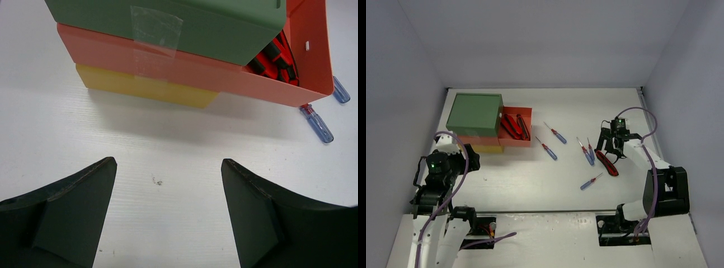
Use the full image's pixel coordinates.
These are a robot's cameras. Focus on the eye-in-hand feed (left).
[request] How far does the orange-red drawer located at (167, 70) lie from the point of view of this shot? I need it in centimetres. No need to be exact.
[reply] Around 26 centimetres.
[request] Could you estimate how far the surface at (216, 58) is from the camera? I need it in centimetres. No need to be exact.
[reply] 23 centimetres, roughly.
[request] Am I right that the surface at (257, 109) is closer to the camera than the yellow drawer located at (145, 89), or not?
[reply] nope
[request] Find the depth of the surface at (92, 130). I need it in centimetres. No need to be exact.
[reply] It's roughly 34 centimetres from the lens.
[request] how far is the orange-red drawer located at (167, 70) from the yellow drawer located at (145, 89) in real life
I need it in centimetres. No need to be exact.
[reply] ~7 centimetres
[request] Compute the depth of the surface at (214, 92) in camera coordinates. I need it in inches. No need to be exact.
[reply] Approximately 12 inches.
